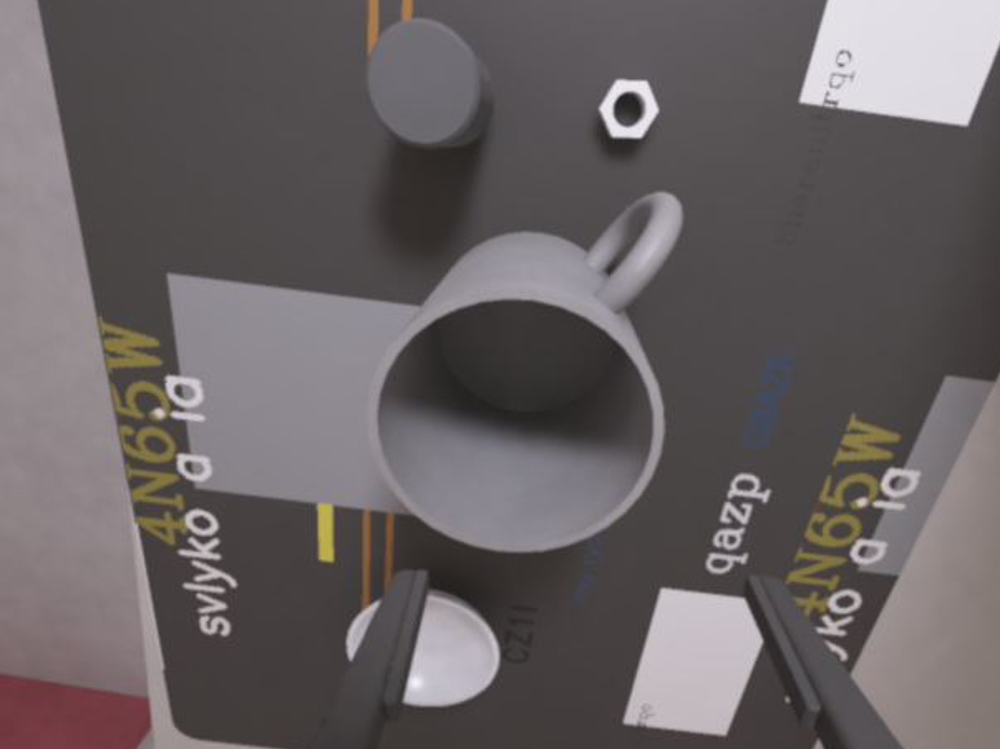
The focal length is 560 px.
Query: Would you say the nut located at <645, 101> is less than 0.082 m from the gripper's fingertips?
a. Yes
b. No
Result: b
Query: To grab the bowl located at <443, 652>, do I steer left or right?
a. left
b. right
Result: a
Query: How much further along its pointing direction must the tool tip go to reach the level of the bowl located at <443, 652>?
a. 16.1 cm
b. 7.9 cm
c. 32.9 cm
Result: a
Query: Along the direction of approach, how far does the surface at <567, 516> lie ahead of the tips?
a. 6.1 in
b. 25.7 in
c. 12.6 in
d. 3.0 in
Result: d
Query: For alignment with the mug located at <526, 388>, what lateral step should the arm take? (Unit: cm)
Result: Left: 1.4 cm
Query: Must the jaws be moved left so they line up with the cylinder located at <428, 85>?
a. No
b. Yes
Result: b
